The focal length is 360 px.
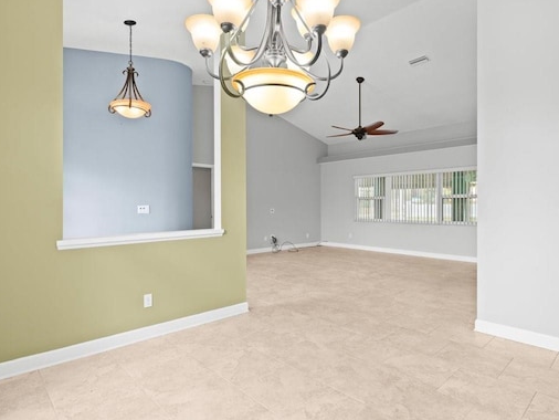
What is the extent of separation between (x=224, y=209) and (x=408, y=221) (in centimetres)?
570

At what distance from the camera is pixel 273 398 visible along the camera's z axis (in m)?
2.22

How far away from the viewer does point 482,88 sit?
3.22 meters

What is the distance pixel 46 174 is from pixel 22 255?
60 cm

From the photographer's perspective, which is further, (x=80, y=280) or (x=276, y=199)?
(x=276, y=199)

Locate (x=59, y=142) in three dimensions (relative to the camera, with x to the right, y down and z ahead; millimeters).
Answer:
(-1632, -506, 2723)

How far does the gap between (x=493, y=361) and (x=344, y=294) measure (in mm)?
2162

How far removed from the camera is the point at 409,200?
8.29 metres

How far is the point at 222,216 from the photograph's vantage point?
3758 mm

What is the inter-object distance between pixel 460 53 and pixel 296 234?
18.3ft

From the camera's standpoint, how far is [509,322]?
10.1ft

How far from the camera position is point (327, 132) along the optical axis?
9.29 m

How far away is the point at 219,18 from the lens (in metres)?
2.03

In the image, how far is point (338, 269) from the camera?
650 centimetres

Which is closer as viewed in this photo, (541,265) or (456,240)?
(541,265)

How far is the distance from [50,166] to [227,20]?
1.71m

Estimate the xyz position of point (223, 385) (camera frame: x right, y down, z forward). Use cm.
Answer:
(-36, 114, 239)

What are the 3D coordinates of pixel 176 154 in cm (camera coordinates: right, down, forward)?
(-166, -90, 586)

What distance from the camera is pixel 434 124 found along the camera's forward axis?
7659 millimetres

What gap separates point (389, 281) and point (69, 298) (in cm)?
423

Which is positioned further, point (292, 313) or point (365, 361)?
point (292, 313)

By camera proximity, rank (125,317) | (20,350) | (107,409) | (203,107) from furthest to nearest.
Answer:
1. (203,107)
2. (125,317)
3. (20,350)
4. (107,409)

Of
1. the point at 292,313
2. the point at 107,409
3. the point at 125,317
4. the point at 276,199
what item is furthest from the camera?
the point at 276,199
